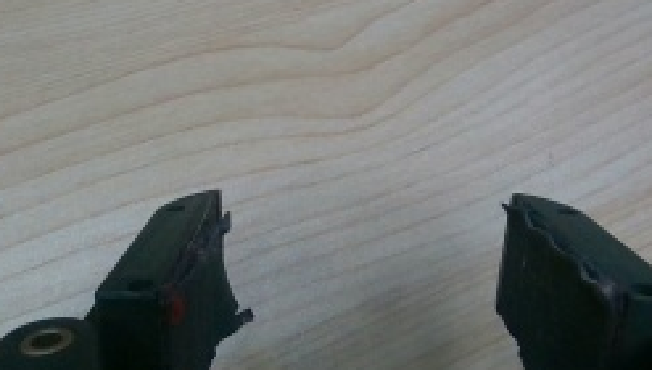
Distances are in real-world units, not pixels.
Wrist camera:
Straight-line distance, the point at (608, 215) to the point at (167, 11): 0.14 m.
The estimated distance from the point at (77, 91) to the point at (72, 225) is 0.04 m.
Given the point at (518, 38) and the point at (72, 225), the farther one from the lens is the point at (518, 38).
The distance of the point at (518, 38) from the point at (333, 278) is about 0.09 m.
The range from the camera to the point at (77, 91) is 0.16 m.
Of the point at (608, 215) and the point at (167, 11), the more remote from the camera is the point at (167, 11).
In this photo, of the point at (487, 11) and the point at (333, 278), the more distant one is the point at (487, 11).
